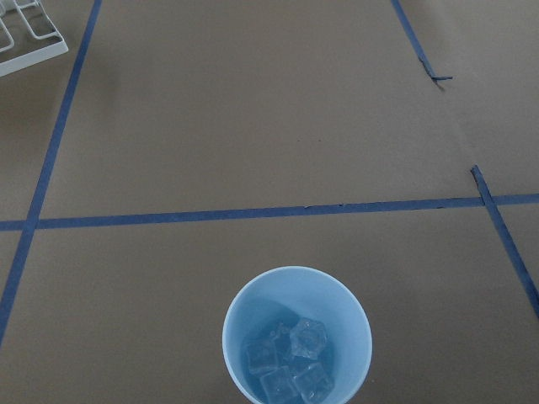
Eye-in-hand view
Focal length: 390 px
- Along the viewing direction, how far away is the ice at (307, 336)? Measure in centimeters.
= 26
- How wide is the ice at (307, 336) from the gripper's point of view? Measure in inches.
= 1
